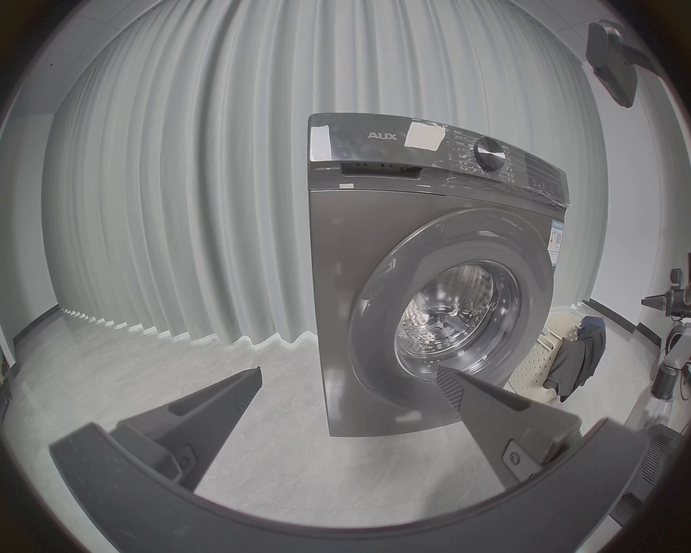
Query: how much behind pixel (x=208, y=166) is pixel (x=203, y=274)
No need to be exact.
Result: 5 inches
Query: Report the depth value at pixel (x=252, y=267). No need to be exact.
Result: 33 inches
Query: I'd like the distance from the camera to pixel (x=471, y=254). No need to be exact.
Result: 11 inches
